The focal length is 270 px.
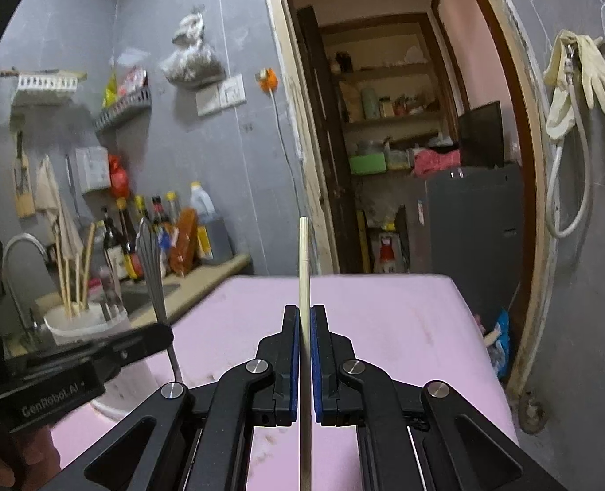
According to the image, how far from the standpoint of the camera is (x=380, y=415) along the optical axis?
0.055 meters

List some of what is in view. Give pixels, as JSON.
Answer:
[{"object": "holder", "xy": [85, 324]}, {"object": "wooden chopstick", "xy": [303, 257]}, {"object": "faucet", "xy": [21, 237]}]

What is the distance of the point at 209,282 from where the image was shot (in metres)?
0.647

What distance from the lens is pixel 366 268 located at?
1.801m

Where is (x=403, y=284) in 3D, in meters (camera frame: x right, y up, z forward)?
(0.176, -0.069, 0.451)

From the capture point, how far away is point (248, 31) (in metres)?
0.631

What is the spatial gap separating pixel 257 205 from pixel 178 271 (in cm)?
30.6

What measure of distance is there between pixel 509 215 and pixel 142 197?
149.5 centimetres

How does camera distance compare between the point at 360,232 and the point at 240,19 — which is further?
the point at 360,232

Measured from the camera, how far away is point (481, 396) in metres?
0.186

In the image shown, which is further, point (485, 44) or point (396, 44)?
point (396, 44)

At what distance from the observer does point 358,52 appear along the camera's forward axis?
5.514ft

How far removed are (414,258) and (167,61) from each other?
1.451m

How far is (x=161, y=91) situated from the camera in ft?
2.494

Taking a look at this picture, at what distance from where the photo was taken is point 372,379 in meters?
0.071

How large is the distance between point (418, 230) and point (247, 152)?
0.882m

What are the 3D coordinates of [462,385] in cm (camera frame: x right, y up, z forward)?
(15.9, -13.8, 20.9)

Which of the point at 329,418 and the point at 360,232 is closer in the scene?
the point at 329,418
